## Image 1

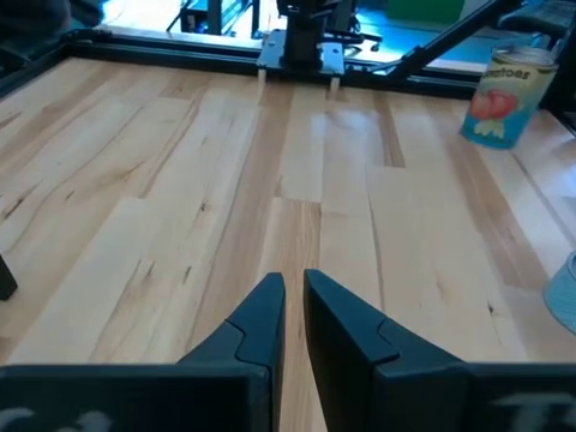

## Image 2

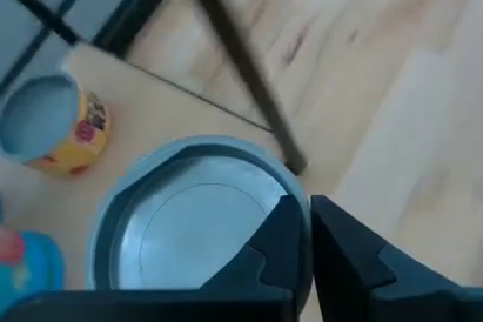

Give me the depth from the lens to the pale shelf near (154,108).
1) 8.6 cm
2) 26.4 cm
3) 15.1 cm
2) 26.4 cm
